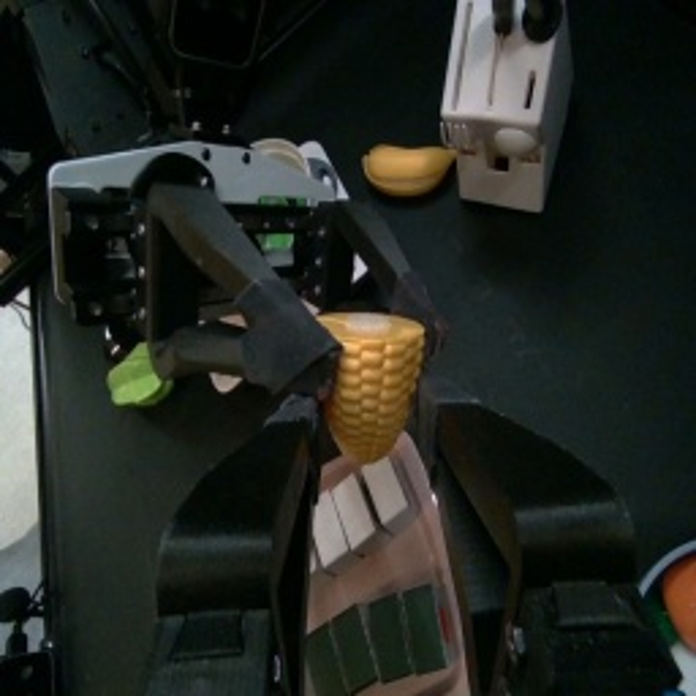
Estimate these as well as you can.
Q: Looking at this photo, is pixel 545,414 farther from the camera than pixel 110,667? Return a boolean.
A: False
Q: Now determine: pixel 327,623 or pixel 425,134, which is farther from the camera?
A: Looks like pixel 425,134.
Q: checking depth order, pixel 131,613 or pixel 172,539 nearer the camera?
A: Closer: pixel 172,539
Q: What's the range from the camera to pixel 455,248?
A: Roughly 37.4 cm from the viewpoint.
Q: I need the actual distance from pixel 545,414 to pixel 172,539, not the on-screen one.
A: It comes to 28.9 cm.
